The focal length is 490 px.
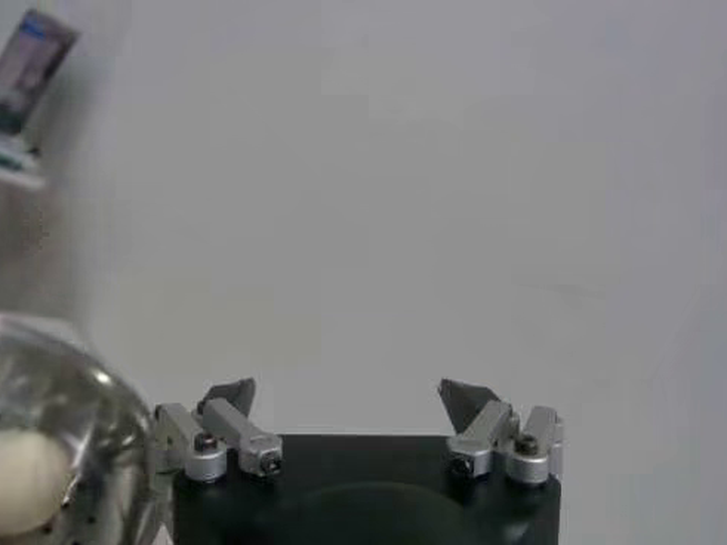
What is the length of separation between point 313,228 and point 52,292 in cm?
68.6

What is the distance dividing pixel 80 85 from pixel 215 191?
21.71 inches

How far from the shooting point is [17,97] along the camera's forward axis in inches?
35.05

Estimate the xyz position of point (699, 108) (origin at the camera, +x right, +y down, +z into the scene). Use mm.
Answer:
(267, -130, 406)

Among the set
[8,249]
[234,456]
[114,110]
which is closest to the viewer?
[234,456]

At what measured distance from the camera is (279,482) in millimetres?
141

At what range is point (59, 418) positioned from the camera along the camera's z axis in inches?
14.07

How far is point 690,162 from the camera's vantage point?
403 millimetres

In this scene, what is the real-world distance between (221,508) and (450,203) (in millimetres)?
406

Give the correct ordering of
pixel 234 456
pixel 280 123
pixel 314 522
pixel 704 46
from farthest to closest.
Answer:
pixel 280 123
pixel 704 46
pixel 234 456
pixel 314 522

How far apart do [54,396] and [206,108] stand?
1.794ft

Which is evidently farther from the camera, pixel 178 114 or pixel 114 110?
pixel 114 110

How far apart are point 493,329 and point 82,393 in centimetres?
35.5

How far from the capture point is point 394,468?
0.152 metres

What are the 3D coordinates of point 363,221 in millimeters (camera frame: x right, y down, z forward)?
(-1, -56, 540)

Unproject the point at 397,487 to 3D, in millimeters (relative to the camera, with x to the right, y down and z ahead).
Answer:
(9, 61, 138)

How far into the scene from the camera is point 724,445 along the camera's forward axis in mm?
372

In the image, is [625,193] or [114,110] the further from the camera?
[114,110]

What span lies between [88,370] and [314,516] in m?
0.324

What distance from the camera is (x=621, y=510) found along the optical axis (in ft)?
1.283

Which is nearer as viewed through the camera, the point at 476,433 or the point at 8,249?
the point at 476,433

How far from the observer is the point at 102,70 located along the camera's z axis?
97.8 cm

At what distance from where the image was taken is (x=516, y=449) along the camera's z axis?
0.157m
